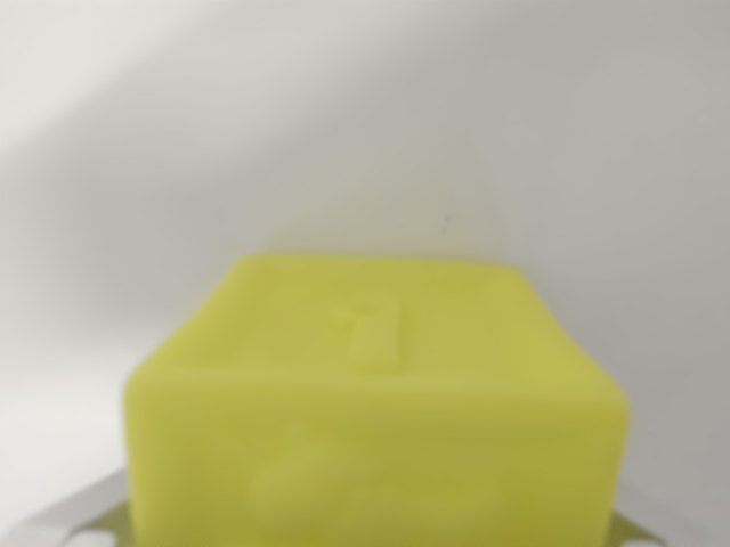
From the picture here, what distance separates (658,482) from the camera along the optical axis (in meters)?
0.13

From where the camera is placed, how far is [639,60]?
0.10 meters

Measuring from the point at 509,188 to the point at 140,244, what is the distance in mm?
71

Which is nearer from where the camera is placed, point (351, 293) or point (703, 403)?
point (351, 293)

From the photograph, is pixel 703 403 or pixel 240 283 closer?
pixel 240 283

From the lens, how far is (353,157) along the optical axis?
10.6 centimetres

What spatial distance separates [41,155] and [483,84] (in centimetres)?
8.1

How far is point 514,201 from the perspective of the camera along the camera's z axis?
10.9 centimetres

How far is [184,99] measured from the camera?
0.10 m

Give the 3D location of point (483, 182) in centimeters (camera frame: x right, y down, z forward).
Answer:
(2.0, -1.7, 10.8)

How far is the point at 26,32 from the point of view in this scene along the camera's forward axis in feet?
0.33

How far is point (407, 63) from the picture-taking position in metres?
0.10

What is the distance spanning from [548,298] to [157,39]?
8.6cm

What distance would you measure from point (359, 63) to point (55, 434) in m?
0.10

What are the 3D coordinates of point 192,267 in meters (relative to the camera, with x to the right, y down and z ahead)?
(-0.035, -0.002, 0.112)

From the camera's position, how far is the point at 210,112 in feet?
0.34

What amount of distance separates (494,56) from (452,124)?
0.52 inches

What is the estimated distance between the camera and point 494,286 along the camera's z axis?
10.4 cm

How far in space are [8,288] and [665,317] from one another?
0.426ft

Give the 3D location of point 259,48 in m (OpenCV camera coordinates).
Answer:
(-0.020, -0.039, 0.100)
